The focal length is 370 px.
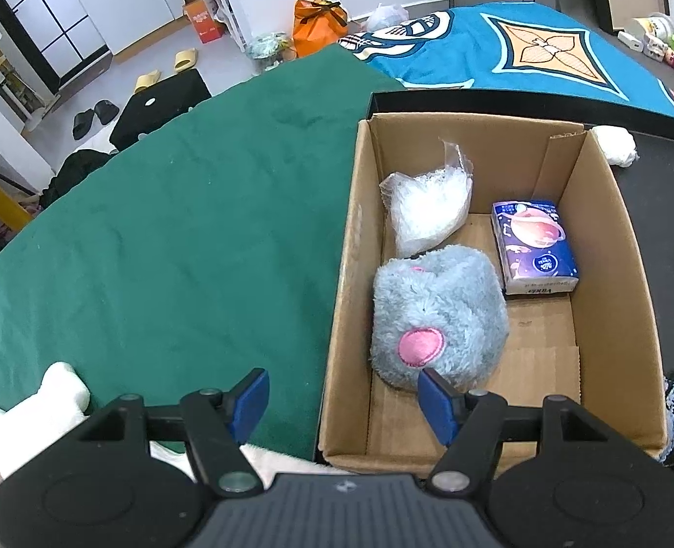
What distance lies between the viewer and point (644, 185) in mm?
244

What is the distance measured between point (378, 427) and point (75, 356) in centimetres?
31.0

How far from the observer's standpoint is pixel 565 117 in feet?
0.957

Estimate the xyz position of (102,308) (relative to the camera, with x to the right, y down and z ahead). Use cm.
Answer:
(-24.0, 3.3, 31.7)

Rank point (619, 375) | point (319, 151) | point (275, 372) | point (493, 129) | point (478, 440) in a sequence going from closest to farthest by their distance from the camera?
1. point (478, 440)
2. point (619, 375)
3. point (493, 129)
4. point (275, 372)
5. point (319, 151)

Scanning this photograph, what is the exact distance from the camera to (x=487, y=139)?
20.2cm

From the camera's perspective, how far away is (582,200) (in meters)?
0.189

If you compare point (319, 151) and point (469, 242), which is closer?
point (469, 242)

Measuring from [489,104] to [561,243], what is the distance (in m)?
0.178

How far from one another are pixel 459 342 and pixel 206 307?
0.213 meters

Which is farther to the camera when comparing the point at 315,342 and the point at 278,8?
the point at 278,8

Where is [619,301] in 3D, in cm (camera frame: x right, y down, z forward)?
(14.4, 1.3, 14.5)

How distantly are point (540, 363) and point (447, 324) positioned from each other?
0.090 metres

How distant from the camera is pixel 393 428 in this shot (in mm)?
200

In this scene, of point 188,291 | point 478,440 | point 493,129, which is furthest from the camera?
point 188,291

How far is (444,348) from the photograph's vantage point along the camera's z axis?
0.152 meters

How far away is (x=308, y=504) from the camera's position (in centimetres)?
5.2

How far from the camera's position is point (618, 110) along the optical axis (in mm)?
260

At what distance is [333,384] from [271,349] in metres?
0.129

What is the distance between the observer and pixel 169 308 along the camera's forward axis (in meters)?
0.297

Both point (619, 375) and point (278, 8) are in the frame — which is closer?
point (619, 375)

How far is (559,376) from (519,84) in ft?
1.078

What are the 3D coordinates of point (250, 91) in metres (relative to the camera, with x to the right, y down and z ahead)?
(-0.114, -0.239, 0.424)
